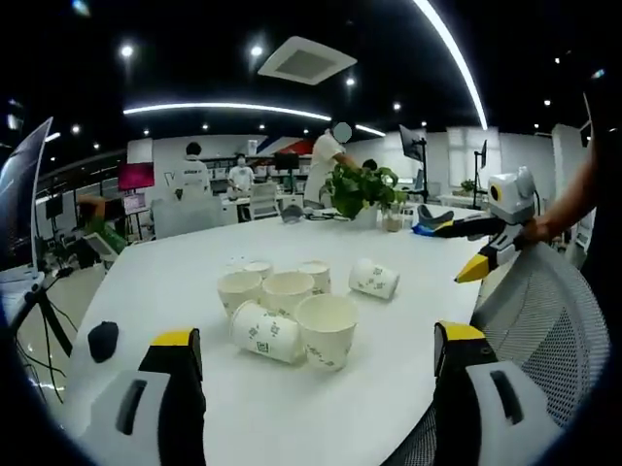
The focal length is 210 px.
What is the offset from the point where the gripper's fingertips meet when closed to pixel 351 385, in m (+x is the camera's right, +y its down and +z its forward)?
(0.045, 0.131, 0.067)

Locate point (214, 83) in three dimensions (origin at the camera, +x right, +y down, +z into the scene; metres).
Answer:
(-1.708, -2.521, 2.460)

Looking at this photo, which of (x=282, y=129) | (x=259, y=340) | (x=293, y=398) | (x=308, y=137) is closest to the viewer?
(x=293, y=398)

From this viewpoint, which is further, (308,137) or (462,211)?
(308,137)

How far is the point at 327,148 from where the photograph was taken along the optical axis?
159.4 centimetres

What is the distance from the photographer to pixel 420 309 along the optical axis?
0.323 metres

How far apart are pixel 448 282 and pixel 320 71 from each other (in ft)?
9.741

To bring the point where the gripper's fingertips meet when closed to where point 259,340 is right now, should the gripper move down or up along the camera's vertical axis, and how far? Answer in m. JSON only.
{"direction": "down", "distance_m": 0.080}

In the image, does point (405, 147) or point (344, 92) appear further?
point (344, 92)

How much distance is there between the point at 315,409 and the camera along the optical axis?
16.2cm

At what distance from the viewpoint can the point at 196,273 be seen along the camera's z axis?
0.513 m

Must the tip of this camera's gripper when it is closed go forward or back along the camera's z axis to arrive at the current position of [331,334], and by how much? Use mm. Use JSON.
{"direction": "forward", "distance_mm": 63}

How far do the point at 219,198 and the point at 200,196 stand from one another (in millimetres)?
1224

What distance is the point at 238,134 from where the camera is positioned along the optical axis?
5126 millimetres

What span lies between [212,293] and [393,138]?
6.545 meters

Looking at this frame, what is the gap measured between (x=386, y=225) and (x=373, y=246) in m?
0.241

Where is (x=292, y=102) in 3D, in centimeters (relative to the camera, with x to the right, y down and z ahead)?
(-53.8, -296.7, 399.0)

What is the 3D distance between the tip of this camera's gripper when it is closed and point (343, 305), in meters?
0.125

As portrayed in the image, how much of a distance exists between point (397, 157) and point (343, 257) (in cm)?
597.1

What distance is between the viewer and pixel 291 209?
3.757 ft

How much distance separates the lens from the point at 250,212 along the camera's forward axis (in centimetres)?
305.5

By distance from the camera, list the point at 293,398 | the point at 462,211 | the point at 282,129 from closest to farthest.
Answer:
the point at 293,398 → the point at 462,211 → the point at 282,129

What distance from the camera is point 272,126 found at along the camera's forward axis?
5.561 meters

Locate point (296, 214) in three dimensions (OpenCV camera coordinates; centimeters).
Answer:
(-10.4, -10.3, 113.9)

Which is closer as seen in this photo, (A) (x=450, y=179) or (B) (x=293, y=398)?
(B) (x=293, y=398)

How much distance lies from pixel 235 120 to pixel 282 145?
73.23 inches

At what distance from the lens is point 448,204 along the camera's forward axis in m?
3.194
